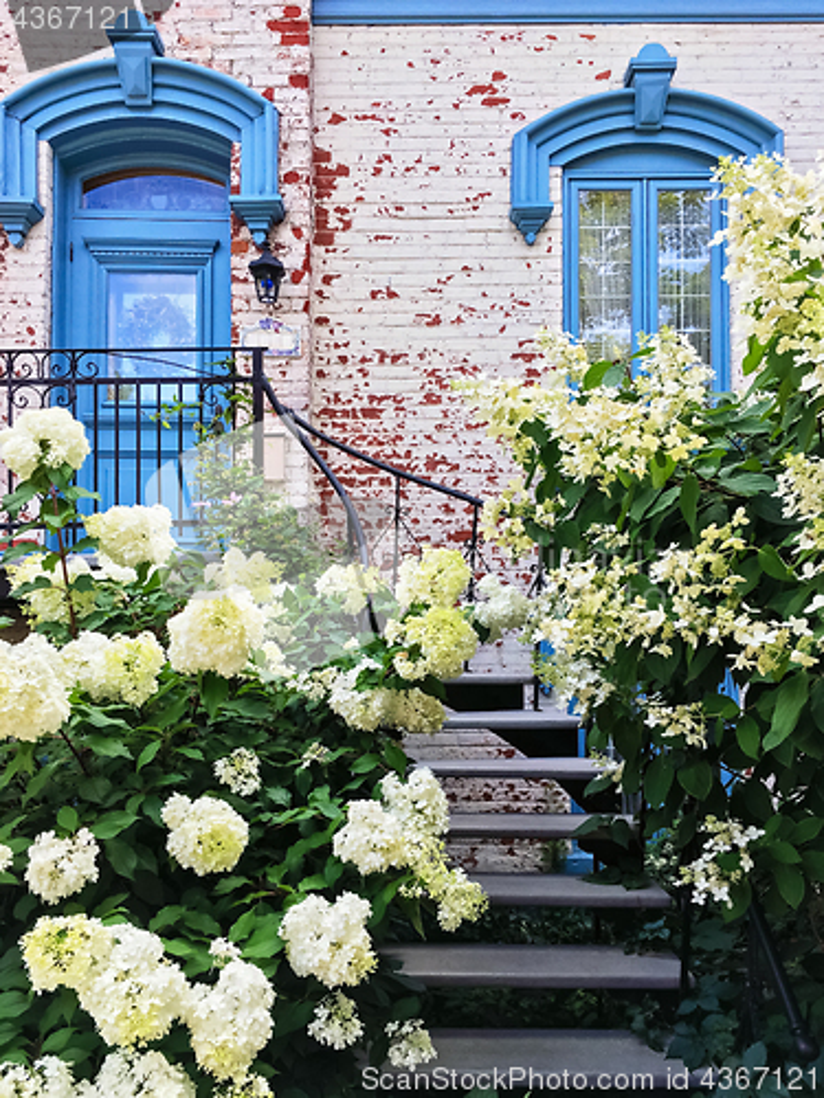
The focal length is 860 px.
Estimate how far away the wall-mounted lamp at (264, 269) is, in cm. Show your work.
Opposite edges: (263, 244), (278, 296)
Physical size ≈ 32.1 cm
Size in pixels = √((278 - 263)² + (296 - 244)²) = 54 px
Depth = focal length × physical size / size in pixels = 860 × 32.1 / 54 = 511.2 cm
